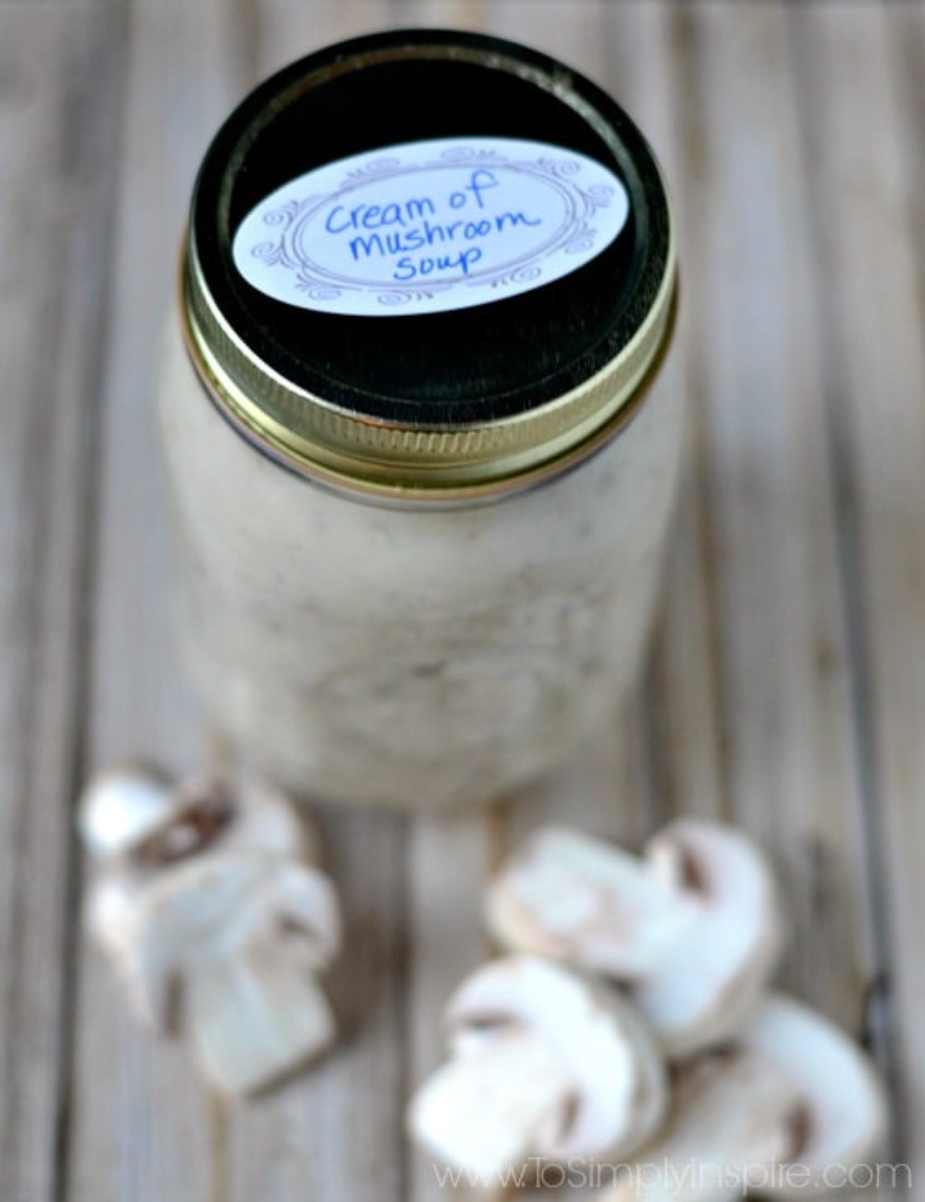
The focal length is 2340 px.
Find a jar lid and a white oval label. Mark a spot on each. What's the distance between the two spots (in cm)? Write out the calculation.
Jar lid: pixel (426, 265), depth ≈ 34.5 cm
White oval label: pixel (431, 227), depth ≈ 34.8 cm
Gap across the image ≈ 0.6 cm
Depth gap = 34.8 - 34.5 = 0.3 cm
Distance = √(gap across the image² + depth gap²) = √(0.6² + 0.3²) = 0.7 cm
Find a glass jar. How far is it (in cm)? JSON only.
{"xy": [418, 420], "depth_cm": 33.4}
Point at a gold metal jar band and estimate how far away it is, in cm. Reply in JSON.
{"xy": [418, 446], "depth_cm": 33.5}
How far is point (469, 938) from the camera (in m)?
0.456
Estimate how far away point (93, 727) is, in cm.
46.3
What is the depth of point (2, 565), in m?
0.470
